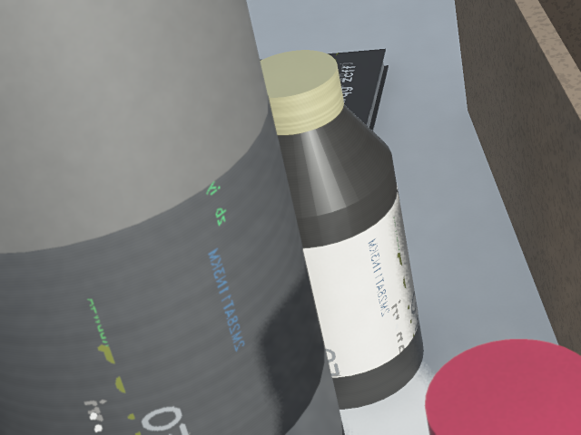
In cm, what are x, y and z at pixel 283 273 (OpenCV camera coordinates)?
(-0.2, 1.3, 26.7)

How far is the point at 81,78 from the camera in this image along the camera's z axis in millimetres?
212

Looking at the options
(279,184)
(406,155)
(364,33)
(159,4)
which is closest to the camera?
(159,4)

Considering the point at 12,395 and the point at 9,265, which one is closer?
the point at 9,265

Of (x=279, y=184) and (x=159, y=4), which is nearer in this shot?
(x=159, y=4)

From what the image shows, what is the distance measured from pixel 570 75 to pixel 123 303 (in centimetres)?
14.6

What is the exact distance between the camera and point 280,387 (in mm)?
273

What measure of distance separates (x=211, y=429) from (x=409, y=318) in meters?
0.146

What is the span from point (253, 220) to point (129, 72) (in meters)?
0.050

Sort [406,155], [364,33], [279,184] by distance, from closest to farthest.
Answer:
[279,184] < [406,155] < [364,33]

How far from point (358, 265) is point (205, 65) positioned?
15.1 cm

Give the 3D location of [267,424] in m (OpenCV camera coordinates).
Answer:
(-0.005, 0.048, 0.273)

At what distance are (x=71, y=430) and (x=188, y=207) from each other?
0.061 meters

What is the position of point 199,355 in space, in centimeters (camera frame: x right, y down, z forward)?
(-2.0, 3.0, 25.2)

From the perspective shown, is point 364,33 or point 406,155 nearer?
point 406,155

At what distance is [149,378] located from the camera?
0.820 ft

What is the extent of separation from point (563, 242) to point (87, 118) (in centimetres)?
18.8

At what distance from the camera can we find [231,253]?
248mm

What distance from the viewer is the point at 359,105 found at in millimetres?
551

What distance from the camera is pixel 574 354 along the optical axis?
7.94 inches

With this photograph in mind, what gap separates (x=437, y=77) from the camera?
22.88 inches

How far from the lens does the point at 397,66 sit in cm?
59.9

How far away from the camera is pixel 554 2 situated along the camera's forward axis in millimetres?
514
